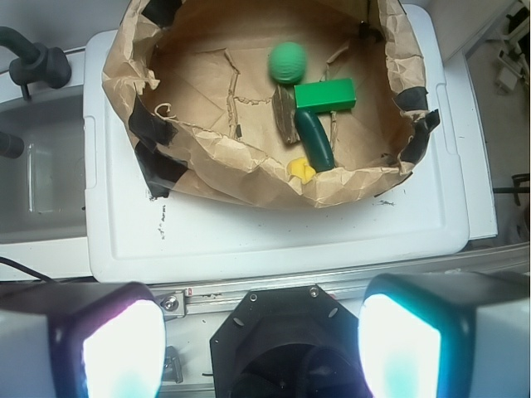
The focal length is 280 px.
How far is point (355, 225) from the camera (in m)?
0.281
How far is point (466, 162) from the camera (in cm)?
28.1
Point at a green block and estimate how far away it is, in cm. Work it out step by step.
Pixel: (325, 95)
Opposite edges: (296, 101), (355, 92)
Size in the image = sqrt((355 - 296)**2 + (101 - 92)**2) = 60 px
Real size ~ 6.1 cm
Distance from the camera = focal length * real size / size in the image = 280 * 6.1 / 60 = 28.5 cm
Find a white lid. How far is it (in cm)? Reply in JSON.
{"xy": [274, 232], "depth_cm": 28.3}
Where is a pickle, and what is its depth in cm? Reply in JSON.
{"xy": [315, 138], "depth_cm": 26.4}
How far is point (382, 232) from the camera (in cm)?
28.0
